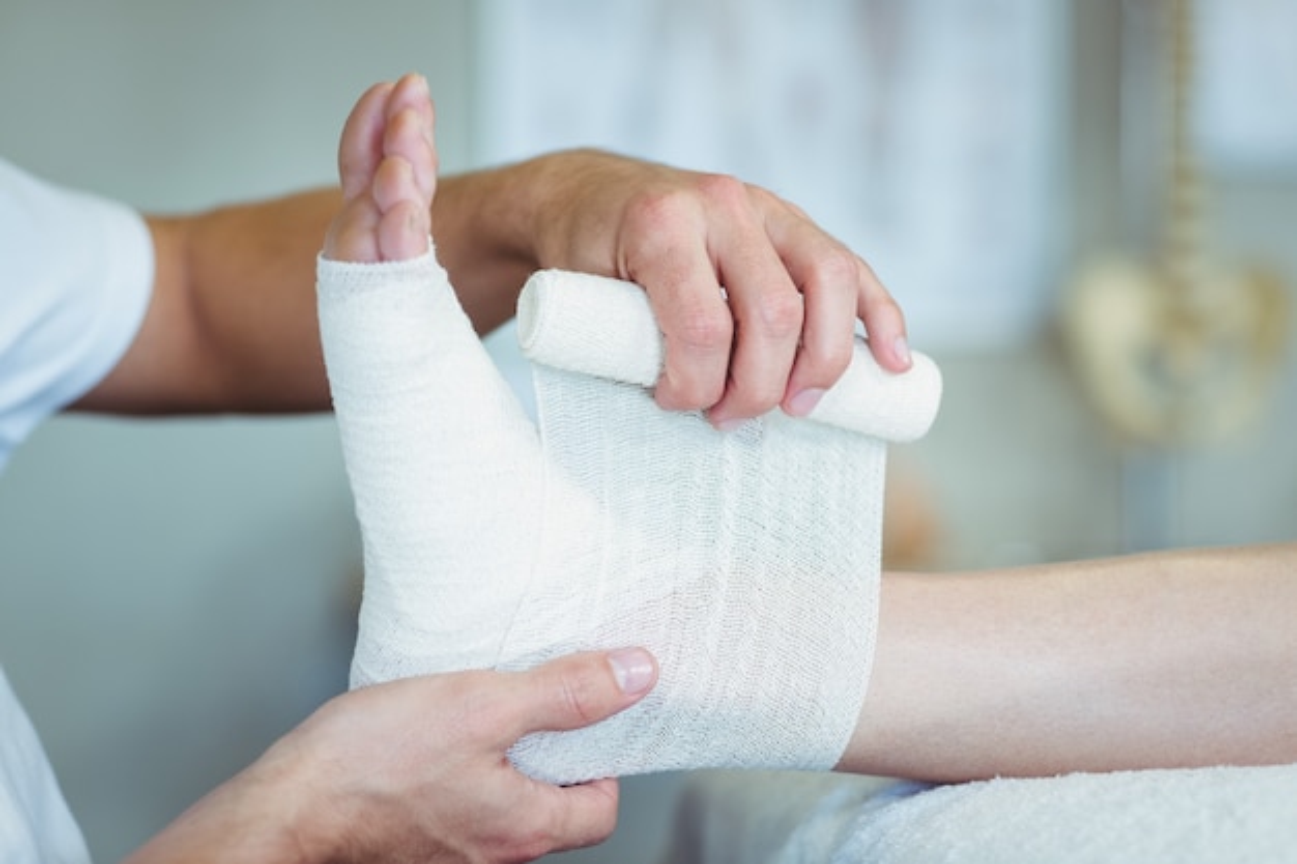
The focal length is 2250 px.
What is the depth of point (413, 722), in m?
0.681
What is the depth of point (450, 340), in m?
0.682
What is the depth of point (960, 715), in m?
0.745
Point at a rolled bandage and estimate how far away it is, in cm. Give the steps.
Position in the image: (639, 353)
Endpoints: (519, 307), (933, 411)
Size in pixels = √((933 − 519)² + (411 − 307)²) = 427 px
True size ≈ 13.0 cm
Distance from the camera = focal length × true size / size in pixels = 2250 × 13.0 / 427 = 68.5 cm
